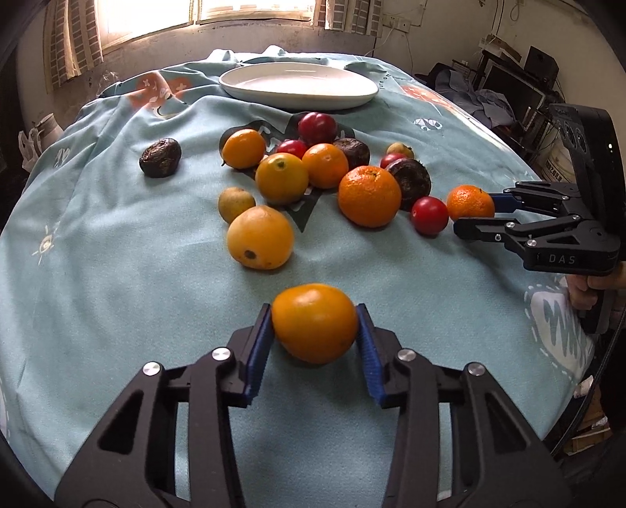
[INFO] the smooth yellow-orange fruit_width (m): 0.038
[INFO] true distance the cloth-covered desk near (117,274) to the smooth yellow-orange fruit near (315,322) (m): 0.139
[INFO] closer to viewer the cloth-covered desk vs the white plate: cloth-covered desk
